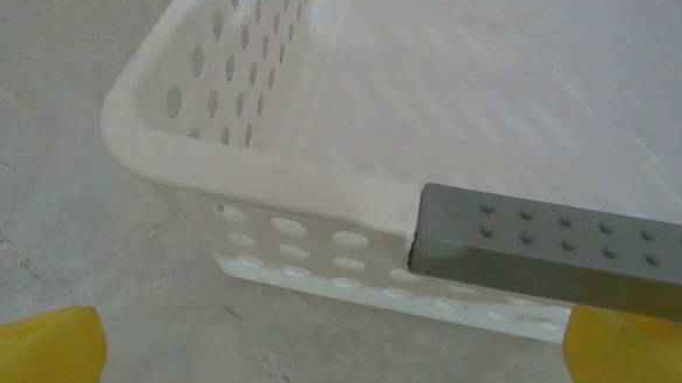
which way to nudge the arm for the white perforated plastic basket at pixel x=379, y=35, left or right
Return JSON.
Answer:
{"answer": "right"}
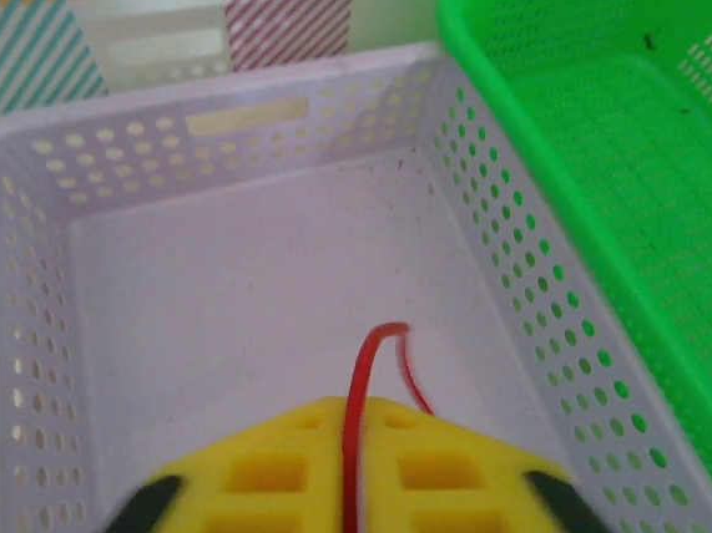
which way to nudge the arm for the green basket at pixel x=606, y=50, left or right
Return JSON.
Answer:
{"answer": "right"}
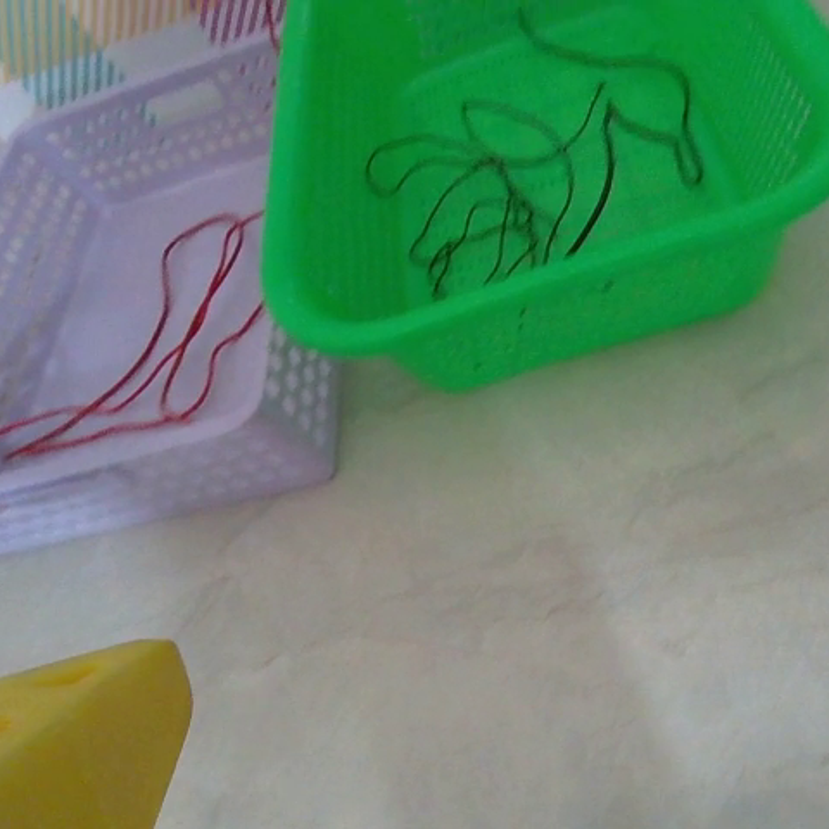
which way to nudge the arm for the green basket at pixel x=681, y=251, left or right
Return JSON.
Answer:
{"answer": "right"}
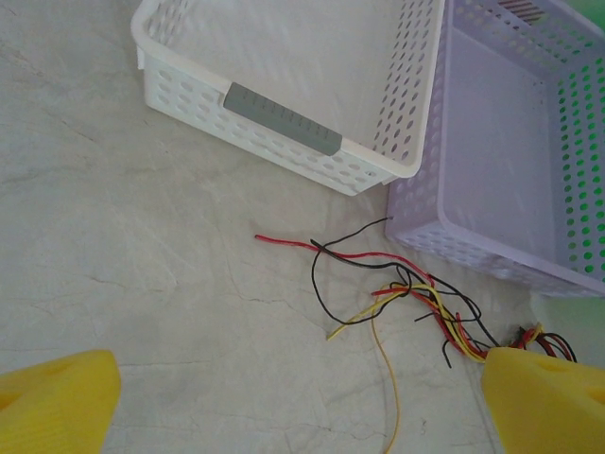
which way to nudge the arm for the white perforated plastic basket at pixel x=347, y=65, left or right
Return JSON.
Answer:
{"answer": "right"}
